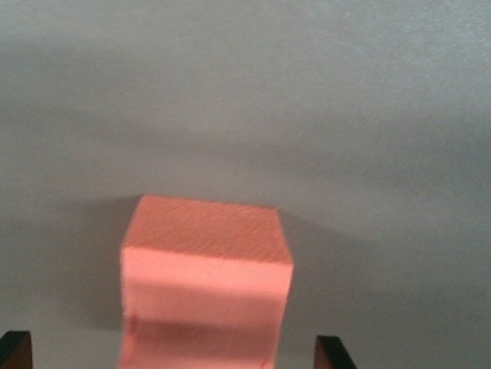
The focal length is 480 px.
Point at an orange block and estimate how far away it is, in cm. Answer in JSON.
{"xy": [207, 268], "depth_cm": 15.8}
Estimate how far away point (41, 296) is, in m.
0.226
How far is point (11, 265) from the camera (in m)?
0.222
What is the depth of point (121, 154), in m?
0.206
